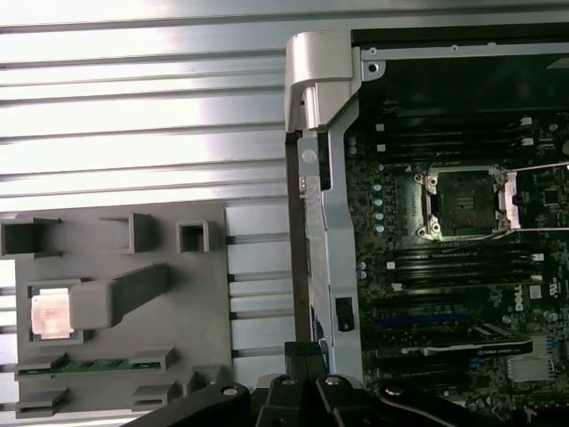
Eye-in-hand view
What's the distance from my viewpoint to the cpu at (52,313)?
Answer:
0.345 m.
Which of these two is further from the camera: the spot at pixel (321,182), the socket at (464,203)?
Answer:
The socket at (464,203).
Report the depth difference of the spot at pixel (79,48) with respect to the spot at pixel (336,135).
Answer:
0.155 m.
depth of the memory stick at (90,365)
Answer:
0.348 m.
Measure the spot at pixel (44,270) to the socket at (464,203), straight line.
Answer:
0.437 m.
Determine whether the spot at pixel (37,290) is located at a distance greater than 0.52 m from the camera.
Answer:
No.
distance the spot at pixel (563,152) and the cpu at (52,313)
Answer:
0.540 m.
camera to the spot at pixel (563,152) distance pls
Answer:
0.358 m.
